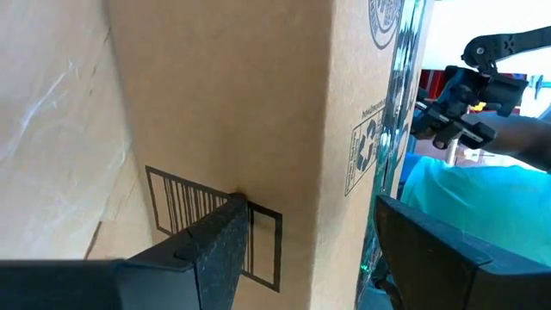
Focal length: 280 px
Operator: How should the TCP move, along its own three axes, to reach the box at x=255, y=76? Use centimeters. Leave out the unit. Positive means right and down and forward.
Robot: (-1.7, -5.0, -1.3)
